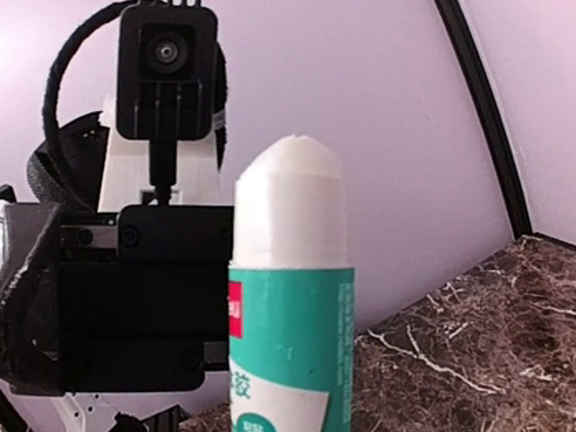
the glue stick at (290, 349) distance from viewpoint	8 centimetres
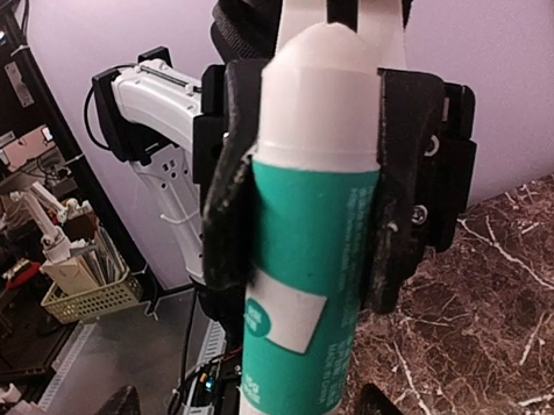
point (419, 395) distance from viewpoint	41 centimetres
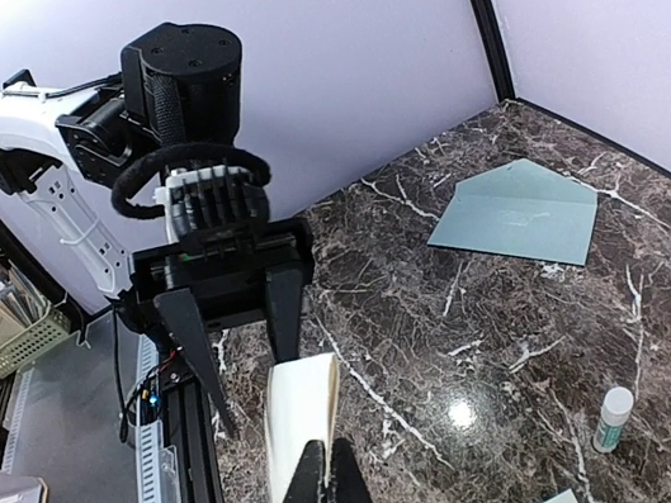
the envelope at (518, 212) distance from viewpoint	56 centimetres
